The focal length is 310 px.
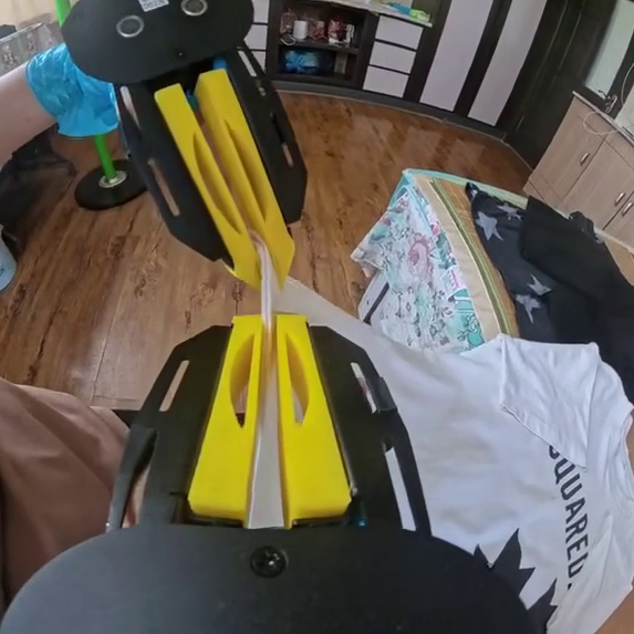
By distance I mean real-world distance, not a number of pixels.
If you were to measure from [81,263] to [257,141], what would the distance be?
48.33 inches

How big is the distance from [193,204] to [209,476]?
0.09 m

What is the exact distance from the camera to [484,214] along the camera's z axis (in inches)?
23.57

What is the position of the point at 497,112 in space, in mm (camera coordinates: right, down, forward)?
(1672, -1789, 2203)

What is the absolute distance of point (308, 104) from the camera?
1961 mm

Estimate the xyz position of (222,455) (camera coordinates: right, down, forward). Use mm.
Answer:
(-21, 32, 65)

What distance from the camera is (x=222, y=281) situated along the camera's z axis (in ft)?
3.40

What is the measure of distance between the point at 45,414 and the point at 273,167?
0.712ft

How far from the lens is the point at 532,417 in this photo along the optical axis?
36.6cm

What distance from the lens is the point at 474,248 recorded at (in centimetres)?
53.2

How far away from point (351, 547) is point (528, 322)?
1.758ft

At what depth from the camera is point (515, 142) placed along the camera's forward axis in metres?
2.34

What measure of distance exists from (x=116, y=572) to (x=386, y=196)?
1625 mm

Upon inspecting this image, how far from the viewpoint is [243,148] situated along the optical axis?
0.11 m

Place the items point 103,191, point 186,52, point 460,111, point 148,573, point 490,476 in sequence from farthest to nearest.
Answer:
1. point 460,111
2. point 103,191
3. point 490,476
4. point 186,52
5. point 148,573

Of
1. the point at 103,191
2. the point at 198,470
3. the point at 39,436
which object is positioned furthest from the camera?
the point at 103,191

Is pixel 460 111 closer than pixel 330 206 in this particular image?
No

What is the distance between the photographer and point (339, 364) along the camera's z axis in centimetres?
9.4

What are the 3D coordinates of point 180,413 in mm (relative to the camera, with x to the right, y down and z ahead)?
(-34, 25, 72)

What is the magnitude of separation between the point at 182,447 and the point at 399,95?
9.304 feet

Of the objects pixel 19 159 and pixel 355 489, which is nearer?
pixel 355 489

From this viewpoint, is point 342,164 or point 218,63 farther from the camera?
point 342,164

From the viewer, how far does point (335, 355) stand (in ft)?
0.32
